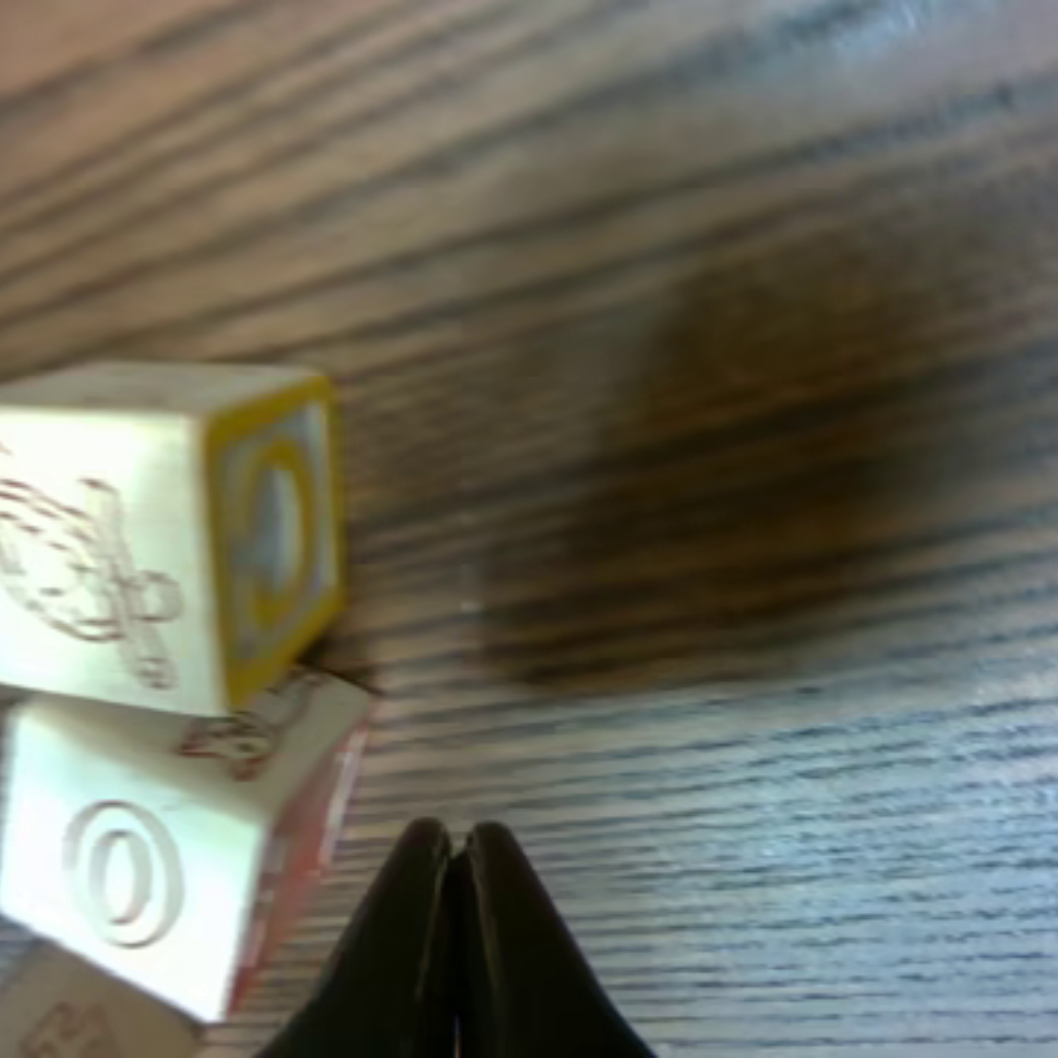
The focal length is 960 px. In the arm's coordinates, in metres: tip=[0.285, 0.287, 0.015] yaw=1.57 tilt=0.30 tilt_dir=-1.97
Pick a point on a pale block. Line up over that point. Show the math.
Pale block: at (60, 1012)
Going straight down, the gripper lands at: (508, 751)
Gap right in the image ≈ -0.064 m
Gap up in the image ≈ -0.049 m
Image right, in the arm's axes = (cos(yaw), sin(yaw)) = (cos(1.57), sin(1.57)) = (0.001, 1.000)
Image up, in the arm's axes = (-sin(yaw), cos(yaw)) = (-1.000, 0.001)
Move = gap right * image right + gap up * image up = -0.064 * (0.001, 1.000) + (-0.049) * (-1.000, 0.001) = (0.049, -0.064) m
New position = tip + move = (0.285, 0.287) + (0.049, -0.064) = (0.334, 0.223) m
Distance to move = sqrt(0.049^2 + (-0.064)^2) = 0.081 m
Lined up to begin with (within 0.02 m)? 0.081 >= 0.02, so no
